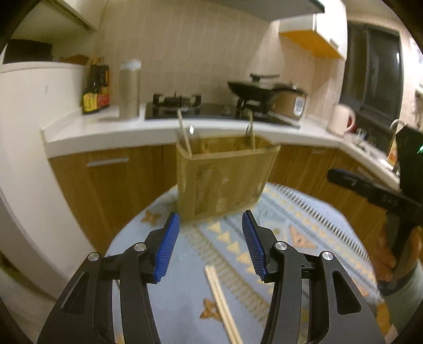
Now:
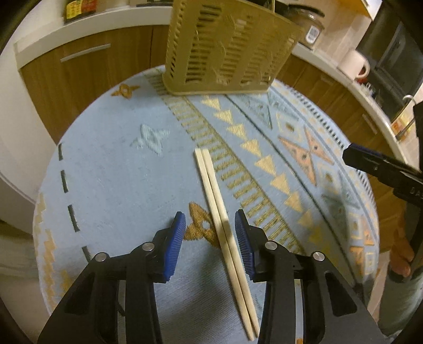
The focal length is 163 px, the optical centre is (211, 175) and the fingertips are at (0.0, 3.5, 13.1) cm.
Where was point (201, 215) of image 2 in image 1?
[210, 305]
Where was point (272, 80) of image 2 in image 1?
[262, 189]
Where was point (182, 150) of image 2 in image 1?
[196, 267]
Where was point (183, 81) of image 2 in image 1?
[192, 214]
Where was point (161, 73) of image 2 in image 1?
[175, 201]
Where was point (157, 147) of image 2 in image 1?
[180, 265]
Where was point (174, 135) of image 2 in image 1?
[190, 257]
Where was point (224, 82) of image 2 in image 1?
[222, 209]
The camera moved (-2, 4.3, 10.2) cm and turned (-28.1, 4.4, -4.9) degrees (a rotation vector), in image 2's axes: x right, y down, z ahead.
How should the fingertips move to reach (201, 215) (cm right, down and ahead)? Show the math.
In image 1: (210, 305)
Lens distortion: too large to triangulate
Estimated depth ≈ 12.9 cm
Right of the camera = (x − centre x) × depth ÷ focal length = (201 − 211) × 12.9 ÷ 163 = -0.8 cm
Down from the camera = (y − centre y) × depth ÷ focal length = (215 − 175) × 12.9 ÷ 163 = 3.2 cm
From the fingertips = (right, down, depth) − fingertips = (-0.8, 3.2, 12.9) − (0.0, 3.5, 13.1) = (-0.8, -0.3, -0.2) cm
Between the fingers? yes
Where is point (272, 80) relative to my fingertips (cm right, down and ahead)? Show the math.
In image 1: (262, 189)
Lens distortion: too large to triangulate
Estimated depth ≈ 23.2 cm
Right of the camera ≈ 10.4 cm
Down from the camera ≈ -16.5 cm
From the fingertips = (right, down, depth) − fingertips = (10.4, -16.5, 23.2) − (0.0, 3.5, 13.1) = (10.4, -20.0, 10.1) cm
Between the fingers? no
